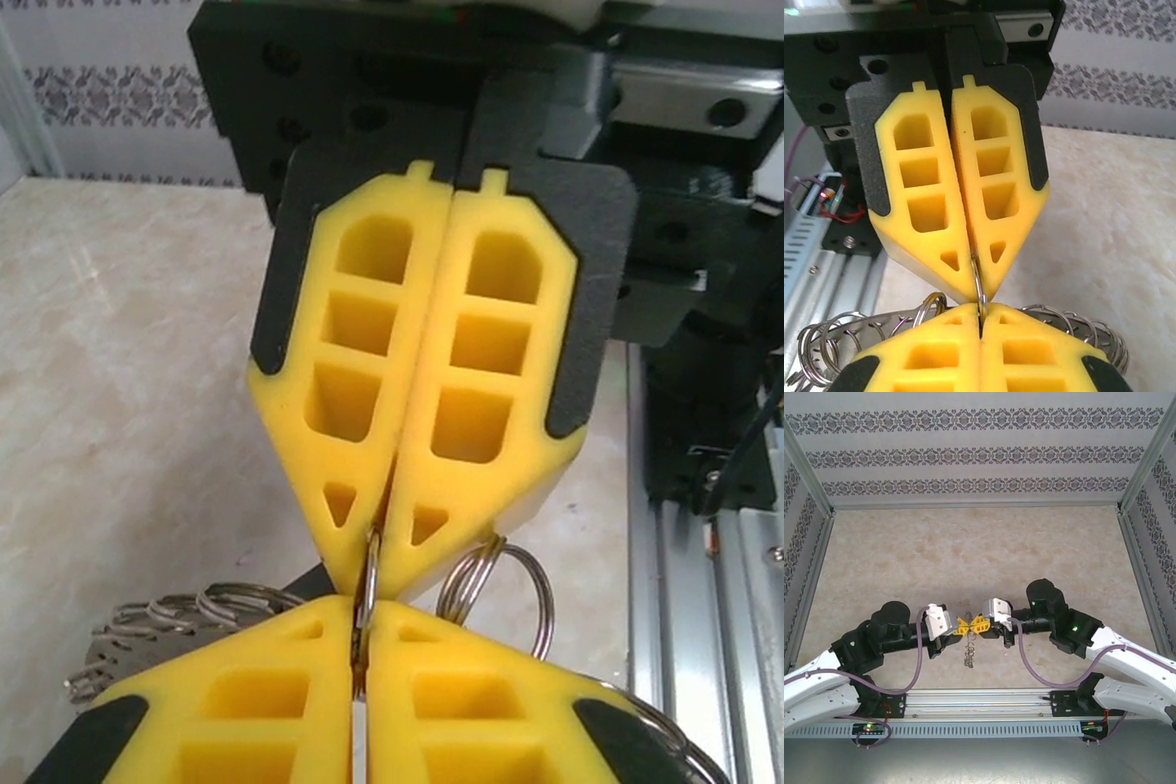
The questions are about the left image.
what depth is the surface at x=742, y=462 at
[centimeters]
Looks like 39.4 centimeters.
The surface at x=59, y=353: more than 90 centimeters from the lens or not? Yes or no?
no
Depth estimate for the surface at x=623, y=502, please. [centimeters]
That's 39.4 centimeters.
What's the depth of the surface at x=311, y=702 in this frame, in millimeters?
It's roughly 64 millimeters from the lens.
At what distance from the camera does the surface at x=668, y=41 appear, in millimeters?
The surface at x=668, y=41 sits about 108 millimeters away.
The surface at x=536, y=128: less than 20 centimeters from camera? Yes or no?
yes
